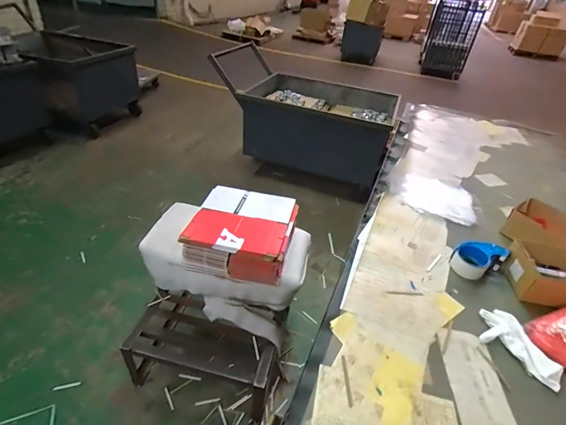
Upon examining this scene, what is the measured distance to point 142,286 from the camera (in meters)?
1.680

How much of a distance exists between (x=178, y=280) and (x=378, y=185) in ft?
2.764

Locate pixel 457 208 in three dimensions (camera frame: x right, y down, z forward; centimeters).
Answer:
(59.2, -1.3, 111.5)

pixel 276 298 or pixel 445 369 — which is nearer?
pixel 445 369

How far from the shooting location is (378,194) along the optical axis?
3.713 feet

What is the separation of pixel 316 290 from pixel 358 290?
38.47 inches

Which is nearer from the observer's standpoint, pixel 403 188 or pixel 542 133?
pixel 403 188

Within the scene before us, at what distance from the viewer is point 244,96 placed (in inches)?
88.36

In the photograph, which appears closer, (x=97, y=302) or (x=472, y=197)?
(x=472, y=197)

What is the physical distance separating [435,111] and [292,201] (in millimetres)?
1102

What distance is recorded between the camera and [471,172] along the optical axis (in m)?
1.368

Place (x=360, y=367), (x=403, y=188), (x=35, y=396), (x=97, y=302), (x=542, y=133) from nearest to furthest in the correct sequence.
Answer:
1. (x=360, y=367)
2. (x=403, y=188)
3. (x=35, y=396)
4. (x=97, y=302)
5. (x=542, y=133)

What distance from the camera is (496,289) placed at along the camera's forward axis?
33.63 inches

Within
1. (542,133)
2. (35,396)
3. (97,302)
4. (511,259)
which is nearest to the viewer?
(511,259)

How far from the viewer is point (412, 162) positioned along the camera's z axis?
1323mm

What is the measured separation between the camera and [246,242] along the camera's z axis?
108.7 centimetres

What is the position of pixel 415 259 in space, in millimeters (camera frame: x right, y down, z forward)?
(371, 130, 918)

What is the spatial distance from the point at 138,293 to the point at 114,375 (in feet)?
1.350

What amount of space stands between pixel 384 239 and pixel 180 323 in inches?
39.94

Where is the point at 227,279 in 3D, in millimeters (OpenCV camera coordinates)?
(-196, 236, 1168)

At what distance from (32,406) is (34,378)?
0.337 feet

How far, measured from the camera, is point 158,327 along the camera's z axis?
143.6 centimetres

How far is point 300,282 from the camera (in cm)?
118.6
